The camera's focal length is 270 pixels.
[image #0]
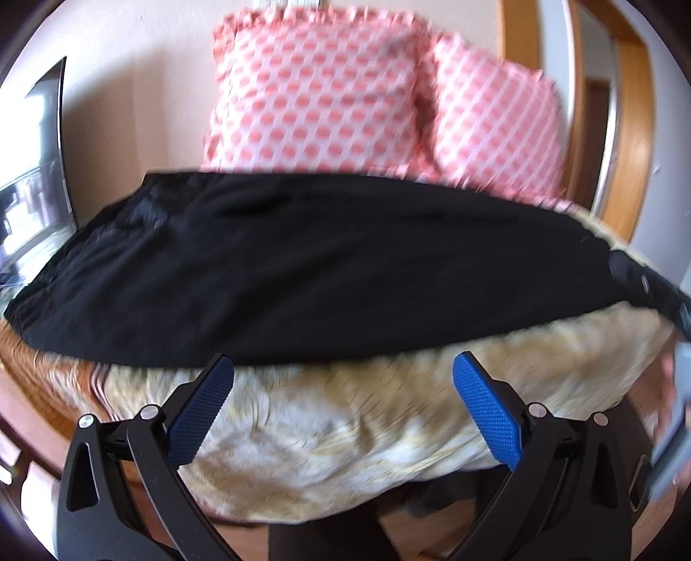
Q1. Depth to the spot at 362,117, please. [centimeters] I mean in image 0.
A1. 47.0

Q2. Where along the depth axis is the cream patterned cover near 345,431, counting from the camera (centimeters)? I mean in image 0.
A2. 11.4

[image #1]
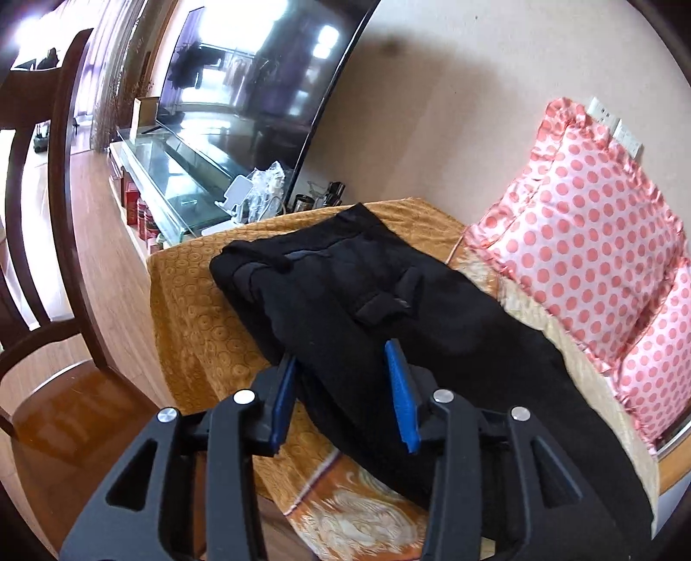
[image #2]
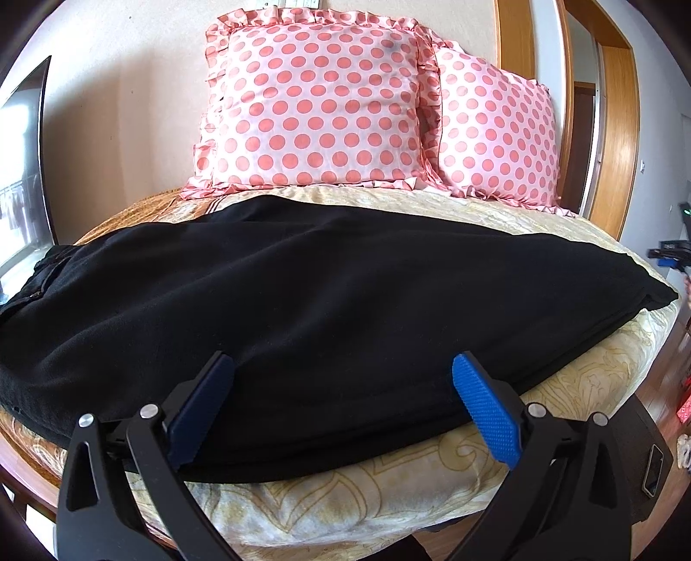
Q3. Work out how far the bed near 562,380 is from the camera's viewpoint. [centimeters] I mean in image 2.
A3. 11.4

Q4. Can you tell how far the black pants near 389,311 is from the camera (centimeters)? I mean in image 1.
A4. 17.6

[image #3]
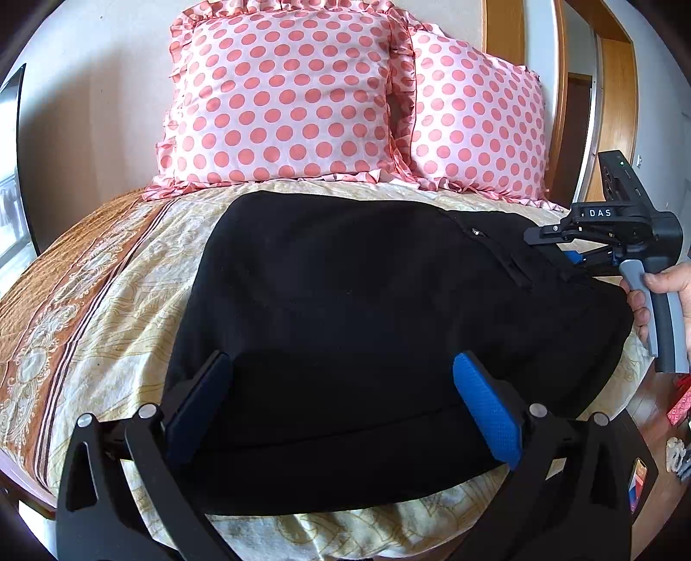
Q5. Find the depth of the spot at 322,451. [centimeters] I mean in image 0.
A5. 11.7

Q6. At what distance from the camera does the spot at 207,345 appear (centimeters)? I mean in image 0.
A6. 13.7

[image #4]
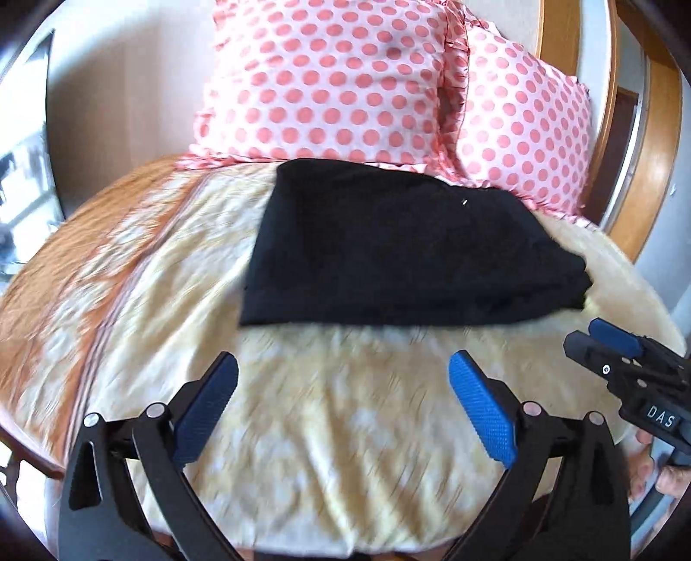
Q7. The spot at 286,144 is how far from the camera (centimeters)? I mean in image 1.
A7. 63.9

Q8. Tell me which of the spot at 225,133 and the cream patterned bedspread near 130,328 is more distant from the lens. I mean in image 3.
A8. spot at 225,133

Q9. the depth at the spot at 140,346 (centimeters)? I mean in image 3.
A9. 12.5

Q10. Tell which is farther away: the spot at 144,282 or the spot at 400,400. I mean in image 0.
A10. spot at 144,282

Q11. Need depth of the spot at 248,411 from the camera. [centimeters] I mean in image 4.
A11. 11.8

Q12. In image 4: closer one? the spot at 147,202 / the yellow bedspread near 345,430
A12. yellow bedspread near 345,430

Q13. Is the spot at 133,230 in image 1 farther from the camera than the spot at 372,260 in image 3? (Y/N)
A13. Y.

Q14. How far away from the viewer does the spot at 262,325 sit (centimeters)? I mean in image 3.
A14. 13.2

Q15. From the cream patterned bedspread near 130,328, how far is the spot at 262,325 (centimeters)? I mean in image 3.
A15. 10.6

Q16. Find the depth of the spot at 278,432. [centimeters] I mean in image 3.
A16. 9.1

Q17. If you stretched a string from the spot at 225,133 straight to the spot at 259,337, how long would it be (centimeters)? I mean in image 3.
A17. 42.6

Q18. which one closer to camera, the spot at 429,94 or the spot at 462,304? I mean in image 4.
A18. spot at 462,304

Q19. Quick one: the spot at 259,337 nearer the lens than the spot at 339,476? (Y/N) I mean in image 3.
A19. N.

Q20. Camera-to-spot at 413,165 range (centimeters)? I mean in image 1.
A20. 65.0

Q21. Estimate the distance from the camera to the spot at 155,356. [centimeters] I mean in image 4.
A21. 12.9

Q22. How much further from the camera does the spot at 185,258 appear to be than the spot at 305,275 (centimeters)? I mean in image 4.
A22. 3.4

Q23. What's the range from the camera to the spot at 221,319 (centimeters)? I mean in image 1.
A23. 15.5

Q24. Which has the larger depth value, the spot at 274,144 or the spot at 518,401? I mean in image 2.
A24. spot at 274,144

